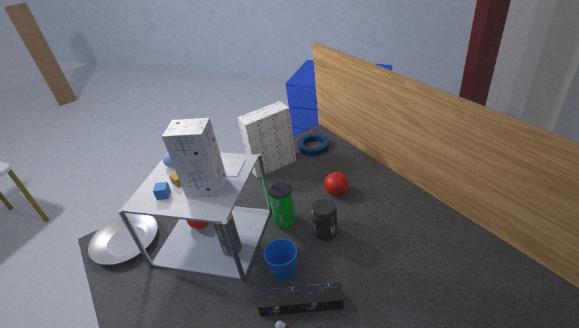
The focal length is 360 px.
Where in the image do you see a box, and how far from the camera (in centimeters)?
[196, 157], 79.4 centimeters

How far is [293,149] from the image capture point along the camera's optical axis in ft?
4.135

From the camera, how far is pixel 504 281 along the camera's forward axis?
0.842m

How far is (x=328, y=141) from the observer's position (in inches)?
52.21

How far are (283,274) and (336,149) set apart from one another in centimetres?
56.9

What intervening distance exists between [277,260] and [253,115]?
45.8 centimetres

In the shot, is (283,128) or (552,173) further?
(283,128)

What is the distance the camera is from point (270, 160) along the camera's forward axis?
1233mm

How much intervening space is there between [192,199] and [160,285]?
0.872ft

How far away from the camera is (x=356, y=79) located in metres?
1.156

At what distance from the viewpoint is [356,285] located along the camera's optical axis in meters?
0.880

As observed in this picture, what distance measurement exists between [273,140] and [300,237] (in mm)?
344

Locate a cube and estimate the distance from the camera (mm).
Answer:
(162,190), 863 mm

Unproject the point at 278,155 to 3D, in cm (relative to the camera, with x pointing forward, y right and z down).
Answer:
(124.0, -3.6, -2.9)

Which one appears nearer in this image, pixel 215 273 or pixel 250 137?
pixel 215 273

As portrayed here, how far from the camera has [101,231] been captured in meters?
1.101

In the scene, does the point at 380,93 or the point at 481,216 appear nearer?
the point at 481,216

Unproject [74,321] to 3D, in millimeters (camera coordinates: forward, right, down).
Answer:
(1792, -1055, 773)

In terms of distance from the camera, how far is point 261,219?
3.538ft

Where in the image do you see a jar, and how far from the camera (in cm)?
(324, 219), 93.9 cm
